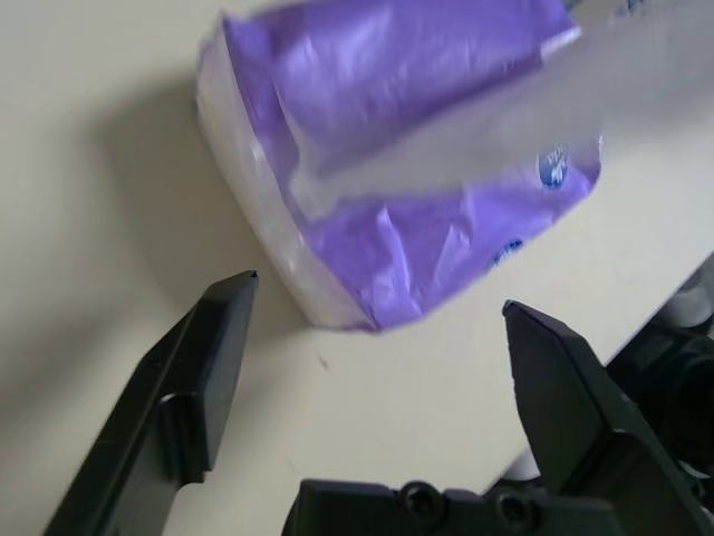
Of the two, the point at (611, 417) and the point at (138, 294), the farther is the point at (138, 294).
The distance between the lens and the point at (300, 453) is sixteen centimetres.
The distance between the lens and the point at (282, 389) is sixteen centimetres.
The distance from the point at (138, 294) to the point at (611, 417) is thirteen centimetres.
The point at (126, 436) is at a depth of six centimetres.
